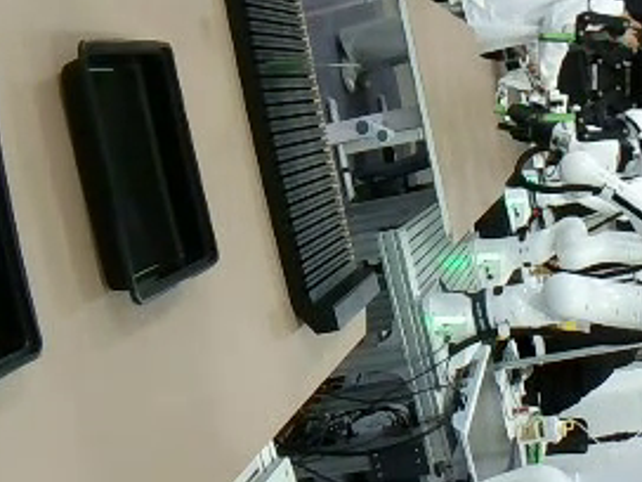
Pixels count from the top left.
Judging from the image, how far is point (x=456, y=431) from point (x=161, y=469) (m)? approx. 1.45 meters
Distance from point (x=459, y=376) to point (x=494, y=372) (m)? approx. 0.31 meters
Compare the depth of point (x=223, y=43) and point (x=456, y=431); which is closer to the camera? point (x=223, y=43)
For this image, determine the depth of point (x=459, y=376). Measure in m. approx. 2.06 meters
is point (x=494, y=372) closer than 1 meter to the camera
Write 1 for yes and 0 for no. 0
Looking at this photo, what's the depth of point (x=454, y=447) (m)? approx. 2.07 meters
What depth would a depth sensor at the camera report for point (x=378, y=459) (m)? approx. 2.30 meters
